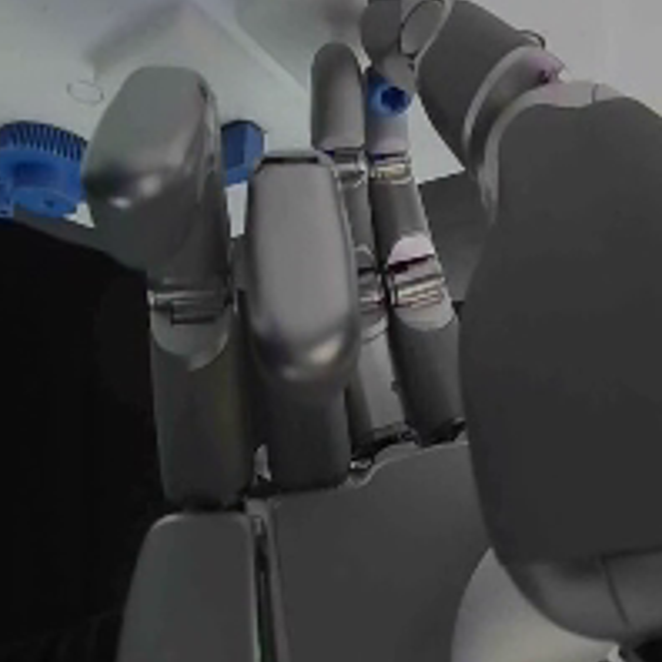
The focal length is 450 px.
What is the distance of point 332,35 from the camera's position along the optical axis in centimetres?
13.1

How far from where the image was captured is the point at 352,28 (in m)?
0.13

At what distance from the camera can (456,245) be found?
387 mm

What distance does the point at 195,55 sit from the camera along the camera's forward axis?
14.4cm

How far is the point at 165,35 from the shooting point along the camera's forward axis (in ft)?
0.45

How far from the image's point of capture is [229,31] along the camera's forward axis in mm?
135

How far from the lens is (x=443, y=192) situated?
11.02 inches
